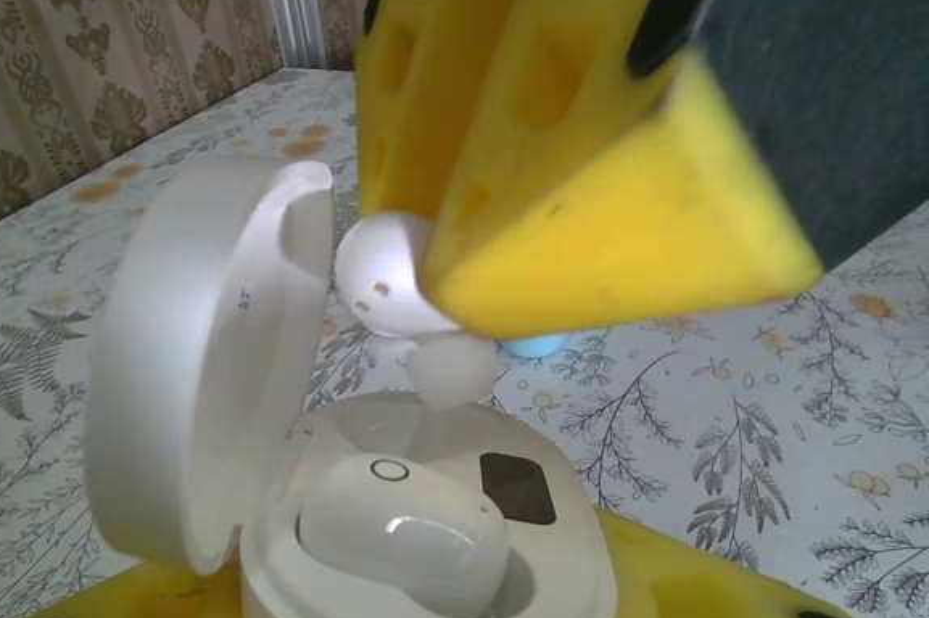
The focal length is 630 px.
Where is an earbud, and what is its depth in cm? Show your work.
Location: (390, 522)
Edge pixels: (315, 489), (506, 571)
Size in the image = sqrt((506 - 315)**2 + (571 - 489)**2) = 208 px
Real size ~ 2.0 cm
Distance from the camera = focal length * real size / size in the image = 630 * 2.0 / 208 = 6.1 cm
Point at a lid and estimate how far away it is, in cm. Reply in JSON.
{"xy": [205, 350], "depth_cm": 4.4}
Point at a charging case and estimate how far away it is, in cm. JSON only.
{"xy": [165, 412], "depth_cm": 4.4}
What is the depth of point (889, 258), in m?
0.368
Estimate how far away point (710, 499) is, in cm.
25.0
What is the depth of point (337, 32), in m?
0.792
